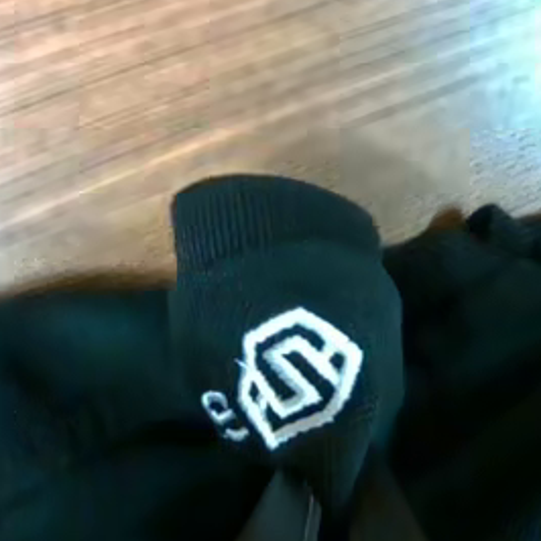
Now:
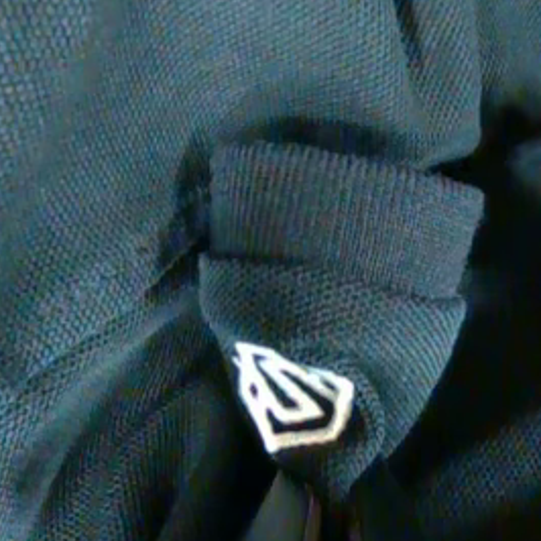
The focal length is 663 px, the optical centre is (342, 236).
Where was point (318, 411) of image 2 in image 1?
moved
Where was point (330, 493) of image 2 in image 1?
on the gripper
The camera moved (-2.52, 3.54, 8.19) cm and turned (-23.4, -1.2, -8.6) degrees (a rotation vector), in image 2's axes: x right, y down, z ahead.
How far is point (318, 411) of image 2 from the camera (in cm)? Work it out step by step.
Same point in image 1: it moved, so can't triangulate
Depth by eye ~ 8.1 cm
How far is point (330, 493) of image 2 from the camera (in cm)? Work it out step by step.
Same point in image 1: it moves with the camera, so can't triangulate
Depth by eye ~ 8.0 cm
